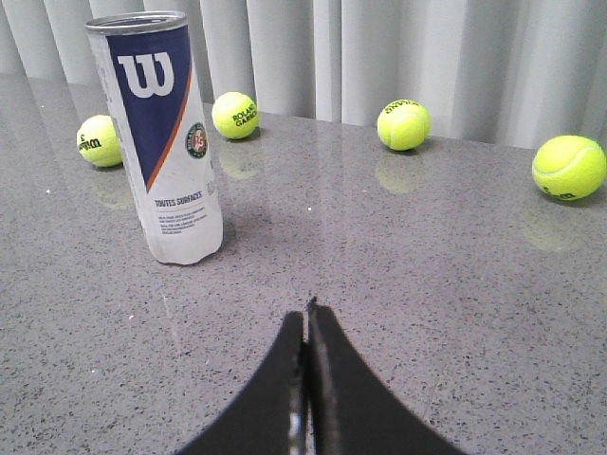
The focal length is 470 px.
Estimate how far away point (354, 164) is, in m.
0.610
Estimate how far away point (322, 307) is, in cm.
11.5
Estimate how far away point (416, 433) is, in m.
0.065
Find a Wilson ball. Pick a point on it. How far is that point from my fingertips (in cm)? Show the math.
Where the fingertips would meet: pixel (312, 344), depth ≈ 11.7 cm
Wilson ball: pixel (234, 113), depth ≈ 67.4 cm
Ahead = object depth - fingertip depth = 67.4 - 11.7 = 55.7 cm
Right of the fingertips ≈ -9.8 cm
Down from the fingertips ≈ -18.1 cm
Distance = sqrt(ahead^2 + right^2 + down^2) = sqrt(55.7^2 + (-9.8)^2 + (-18.1)^2) = 59.4 cm
